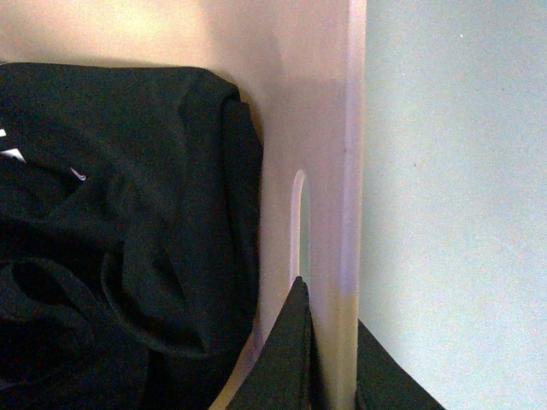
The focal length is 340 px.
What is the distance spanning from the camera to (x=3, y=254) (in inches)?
8.46

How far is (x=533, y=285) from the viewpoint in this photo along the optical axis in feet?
1.067

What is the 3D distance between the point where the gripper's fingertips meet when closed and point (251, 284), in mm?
84

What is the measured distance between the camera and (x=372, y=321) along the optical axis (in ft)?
1.012

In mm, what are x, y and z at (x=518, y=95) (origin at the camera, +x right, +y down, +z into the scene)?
(244, -114, 336)

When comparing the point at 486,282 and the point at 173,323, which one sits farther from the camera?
the point at 486,282

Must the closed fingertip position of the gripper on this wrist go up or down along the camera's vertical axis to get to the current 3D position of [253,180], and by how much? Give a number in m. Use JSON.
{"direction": "up", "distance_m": 0.038}

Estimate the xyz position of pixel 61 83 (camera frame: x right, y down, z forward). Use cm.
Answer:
(-12.4, -7.4, 19.7)

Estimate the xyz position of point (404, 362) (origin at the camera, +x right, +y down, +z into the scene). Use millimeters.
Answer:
(119, 140, 308)

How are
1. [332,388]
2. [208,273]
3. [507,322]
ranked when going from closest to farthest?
[332,388] → [208,273] → [507,322]

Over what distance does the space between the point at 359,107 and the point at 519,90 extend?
36.9cm

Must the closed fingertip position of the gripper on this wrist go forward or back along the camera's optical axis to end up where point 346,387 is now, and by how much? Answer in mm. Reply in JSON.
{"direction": "back", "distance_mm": 36}

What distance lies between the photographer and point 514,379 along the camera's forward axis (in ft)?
1.041

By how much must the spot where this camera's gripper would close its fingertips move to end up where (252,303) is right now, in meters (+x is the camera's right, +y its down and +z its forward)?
(-0.019, 0.028, 0.080)

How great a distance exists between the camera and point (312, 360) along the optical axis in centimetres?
8.0

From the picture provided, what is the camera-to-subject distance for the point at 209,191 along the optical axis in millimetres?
179

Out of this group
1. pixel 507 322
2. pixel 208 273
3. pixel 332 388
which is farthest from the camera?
pixel 507 322

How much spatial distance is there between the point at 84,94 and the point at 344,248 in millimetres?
196

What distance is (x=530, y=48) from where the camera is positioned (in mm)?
340

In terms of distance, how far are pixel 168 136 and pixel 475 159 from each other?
0.950ft

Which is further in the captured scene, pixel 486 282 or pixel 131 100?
pixel 486 282

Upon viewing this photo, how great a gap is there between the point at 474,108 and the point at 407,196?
113mm

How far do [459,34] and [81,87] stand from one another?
13.47 inches

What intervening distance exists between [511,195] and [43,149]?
1.309ft

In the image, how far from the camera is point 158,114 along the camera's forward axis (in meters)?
0.194

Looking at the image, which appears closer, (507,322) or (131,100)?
(131,100)

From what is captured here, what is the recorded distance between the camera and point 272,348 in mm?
70
